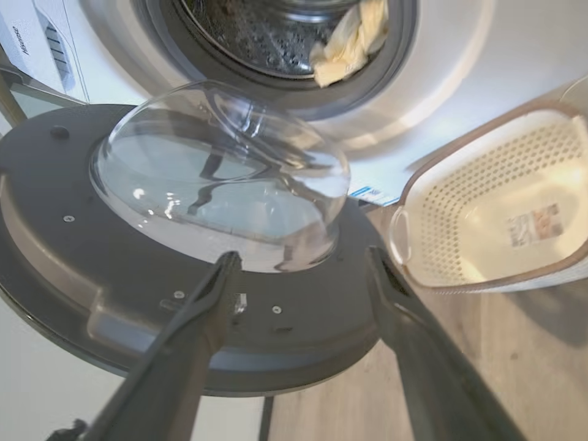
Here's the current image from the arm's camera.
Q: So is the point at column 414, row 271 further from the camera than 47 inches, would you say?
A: nope
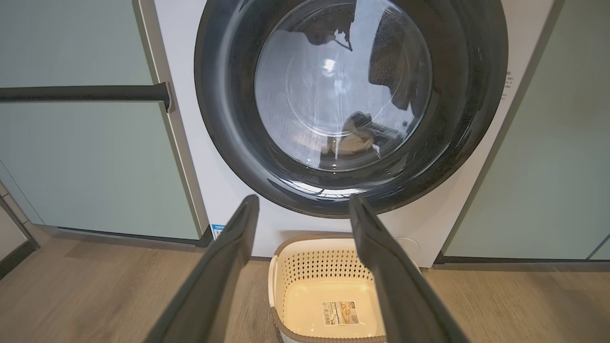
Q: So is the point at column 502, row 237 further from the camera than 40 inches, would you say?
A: nope
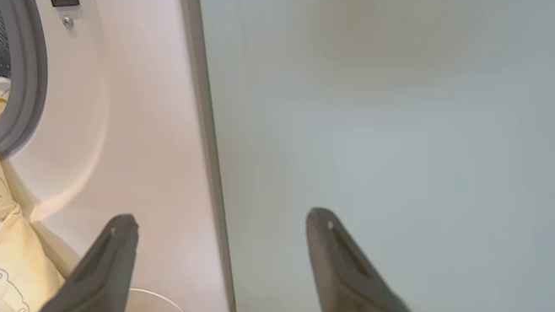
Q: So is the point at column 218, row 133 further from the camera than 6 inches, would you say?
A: yep
